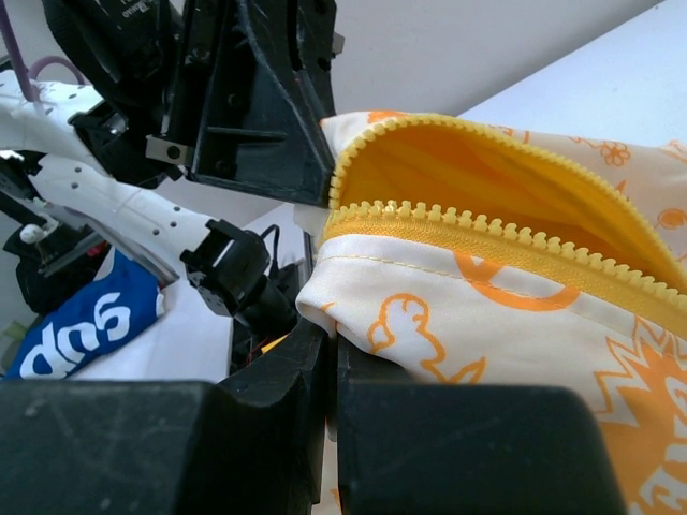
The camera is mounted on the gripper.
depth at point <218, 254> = 0.45 m
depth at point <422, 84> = 0.69 m
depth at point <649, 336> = 0.10 m
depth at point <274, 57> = 0.17 m
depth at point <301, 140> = 0.16 m
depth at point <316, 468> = 0.08 m
